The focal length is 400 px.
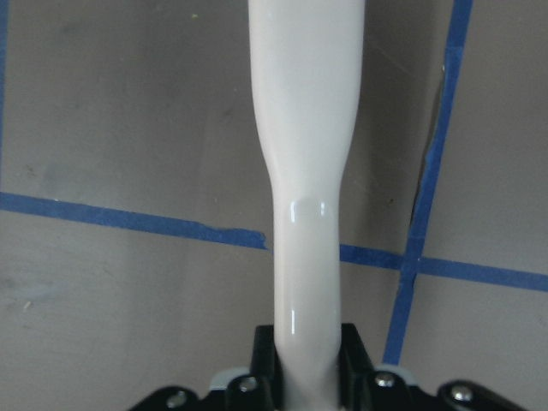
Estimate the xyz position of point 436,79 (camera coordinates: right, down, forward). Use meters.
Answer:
(0.085, -0.067, 0.209)

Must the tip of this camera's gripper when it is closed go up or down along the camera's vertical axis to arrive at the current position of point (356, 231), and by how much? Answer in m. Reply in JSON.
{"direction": "up", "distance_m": 0.044}

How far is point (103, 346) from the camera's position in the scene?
23.3 cm

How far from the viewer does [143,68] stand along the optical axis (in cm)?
20.8

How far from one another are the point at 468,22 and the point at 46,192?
242 mm

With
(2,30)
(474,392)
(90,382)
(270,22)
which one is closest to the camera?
(474,392)

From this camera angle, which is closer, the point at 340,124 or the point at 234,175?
the point at 340,124

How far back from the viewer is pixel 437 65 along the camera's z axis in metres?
0.21

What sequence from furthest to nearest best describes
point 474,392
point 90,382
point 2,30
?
point 90,382, point 2,30, point 474,392

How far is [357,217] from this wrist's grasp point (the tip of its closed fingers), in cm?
8.7

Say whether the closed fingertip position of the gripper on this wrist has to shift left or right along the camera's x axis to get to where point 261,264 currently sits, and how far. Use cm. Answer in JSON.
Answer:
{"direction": "left", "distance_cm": 2.0}

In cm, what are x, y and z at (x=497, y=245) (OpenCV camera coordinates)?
(12.6, 2.2, 22.5)

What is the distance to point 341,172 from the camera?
13.8 cm

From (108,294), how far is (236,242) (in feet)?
0.26

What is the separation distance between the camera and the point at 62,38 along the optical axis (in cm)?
20.5

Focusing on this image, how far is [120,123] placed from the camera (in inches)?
8.37

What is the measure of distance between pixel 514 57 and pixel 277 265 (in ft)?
0.57

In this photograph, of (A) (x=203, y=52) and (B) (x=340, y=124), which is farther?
(A) (x=203, y=52)

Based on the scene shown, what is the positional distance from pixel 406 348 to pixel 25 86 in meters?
0.26

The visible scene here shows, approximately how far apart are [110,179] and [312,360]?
149 mm

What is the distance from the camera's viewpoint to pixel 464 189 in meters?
0.22

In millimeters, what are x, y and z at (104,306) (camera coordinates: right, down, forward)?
(-98, 57, 229)

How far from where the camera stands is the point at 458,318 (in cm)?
23.2

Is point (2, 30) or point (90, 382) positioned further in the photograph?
point (90, 382)

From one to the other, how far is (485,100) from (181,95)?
16.2 centimetres

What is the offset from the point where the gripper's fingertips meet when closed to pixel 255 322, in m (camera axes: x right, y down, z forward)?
(-0.024, 0.009, 0.071)

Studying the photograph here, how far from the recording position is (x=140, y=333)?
0.23m
